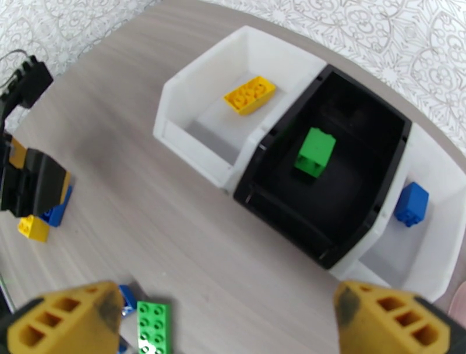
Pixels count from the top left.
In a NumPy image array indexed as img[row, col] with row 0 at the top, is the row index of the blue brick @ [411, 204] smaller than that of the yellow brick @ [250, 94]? no
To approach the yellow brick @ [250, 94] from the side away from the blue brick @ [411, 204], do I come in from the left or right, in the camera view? left
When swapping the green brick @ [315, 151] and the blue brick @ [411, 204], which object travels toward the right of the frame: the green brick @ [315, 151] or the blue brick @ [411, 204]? the green brick
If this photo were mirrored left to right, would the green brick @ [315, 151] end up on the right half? no
